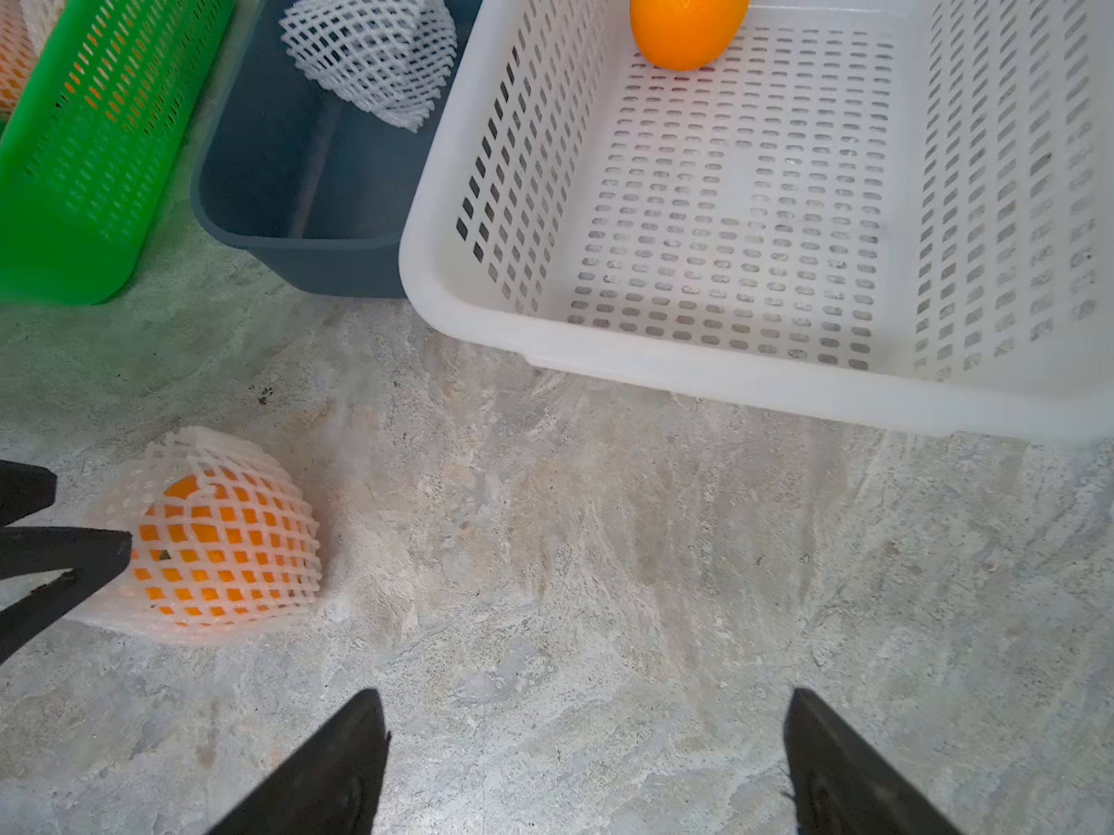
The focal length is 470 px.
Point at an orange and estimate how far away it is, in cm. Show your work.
Pixel: (684, 33)
Edge pixels: (634, 35), (734, 35)
Size in the image = 734 - 634 = 100 px
Actual size ≈ 6.4 cm
Distance from the camera = focal length * actual size / size in the image = 470 * 6.4 / 100 = 30.1 cm
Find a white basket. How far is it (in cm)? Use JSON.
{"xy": [860, 224], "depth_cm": 27.8}
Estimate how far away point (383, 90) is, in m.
0.316
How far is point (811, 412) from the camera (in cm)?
15.8
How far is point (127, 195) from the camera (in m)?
0.328
